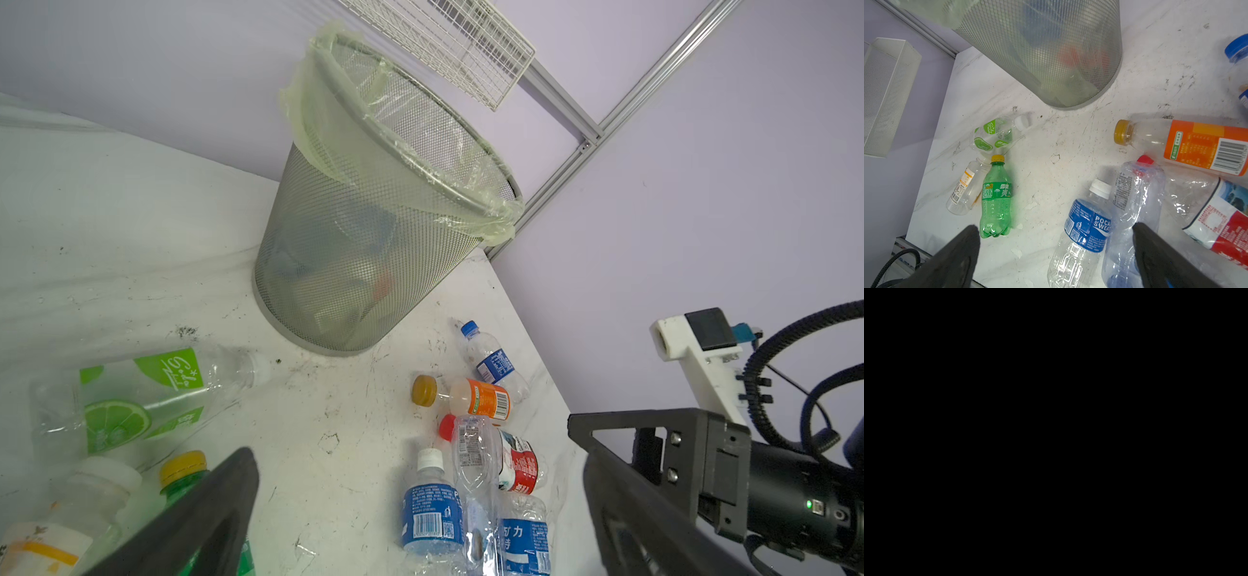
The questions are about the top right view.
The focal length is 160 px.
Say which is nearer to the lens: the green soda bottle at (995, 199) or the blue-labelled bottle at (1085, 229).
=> blue-labelled bottle
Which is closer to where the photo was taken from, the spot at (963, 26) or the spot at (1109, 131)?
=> spot at (963, 26)
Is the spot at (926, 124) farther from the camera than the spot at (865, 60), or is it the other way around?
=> spot at (926, 124)
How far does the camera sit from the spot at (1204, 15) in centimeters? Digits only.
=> 28.0
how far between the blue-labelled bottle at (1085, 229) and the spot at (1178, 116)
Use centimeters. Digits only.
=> 22.2
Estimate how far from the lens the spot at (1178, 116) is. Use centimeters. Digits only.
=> 26.4
